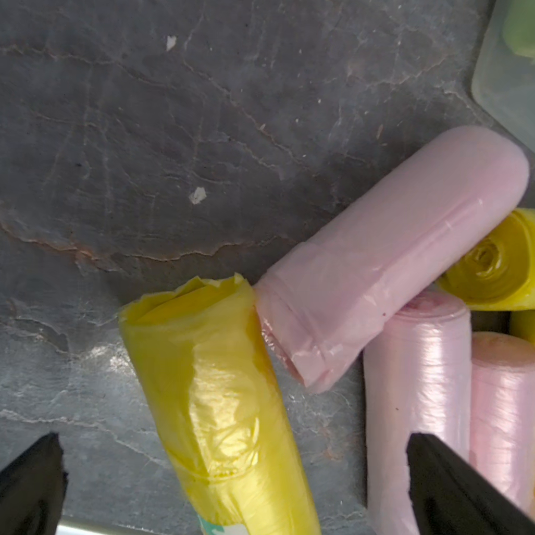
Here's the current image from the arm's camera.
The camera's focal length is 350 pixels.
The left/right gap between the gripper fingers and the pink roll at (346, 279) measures 4 cm right.
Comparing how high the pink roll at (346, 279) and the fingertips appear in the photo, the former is higher.
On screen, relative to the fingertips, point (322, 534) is lower.
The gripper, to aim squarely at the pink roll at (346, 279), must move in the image up.
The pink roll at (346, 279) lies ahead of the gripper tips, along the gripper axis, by 6 cm.
